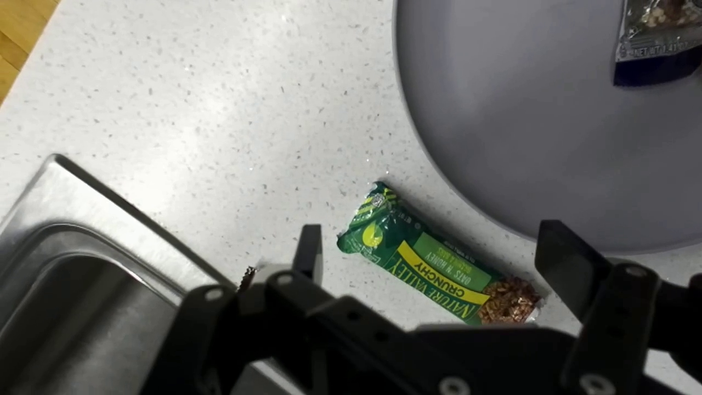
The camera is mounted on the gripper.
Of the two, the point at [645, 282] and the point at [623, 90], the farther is the point at [623, 90].
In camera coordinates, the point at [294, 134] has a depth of 0.257 m.
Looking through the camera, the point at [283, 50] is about 0.243 m away.
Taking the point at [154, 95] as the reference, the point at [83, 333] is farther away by 0.202 m.
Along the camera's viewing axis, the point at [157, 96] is 0.257 m out.
